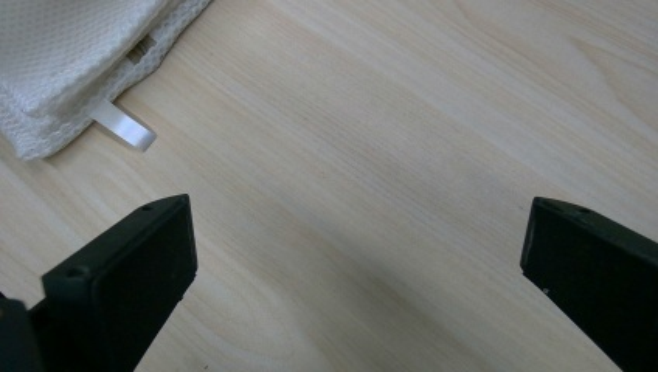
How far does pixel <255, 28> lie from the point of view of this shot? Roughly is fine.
approx. 0.17m
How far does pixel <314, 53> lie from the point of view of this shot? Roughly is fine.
approx. 0.17m
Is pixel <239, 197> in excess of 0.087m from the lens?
yes
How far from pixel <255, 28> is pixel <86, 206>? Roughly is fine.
approx. 0.12m
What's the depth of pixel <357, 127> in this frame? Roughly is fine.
approx. 0.16m
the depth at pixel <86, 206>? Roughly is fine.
approx. 0.16m
